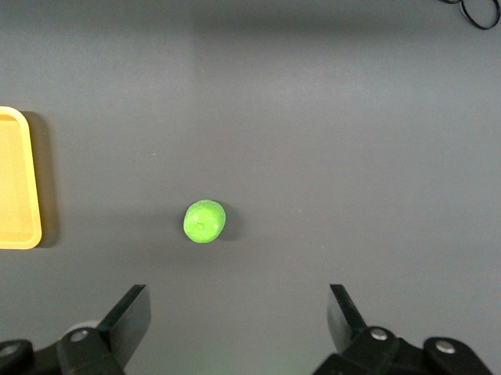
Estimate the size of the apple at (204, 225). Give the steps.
Real size ~ 7.6 cm
Opposite edges: (204, 200), (204, 243)
Apparent size = 243 - 200 = 43 px
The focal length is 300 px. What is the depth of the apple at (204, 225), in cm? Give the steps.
Depth = focal length * real size / apparent size = 300 * 7.6 / 43 = 53.0 cm
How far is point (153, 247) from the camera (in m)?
0.60
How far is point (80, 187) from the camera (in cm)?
57.9
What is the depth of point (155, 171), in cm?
57.1
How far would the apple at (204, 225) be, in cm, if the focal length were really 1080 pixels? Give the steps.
Depth = focal length * real size / apparent size = 1080 * 7.6 / 43 = 190.9 cm
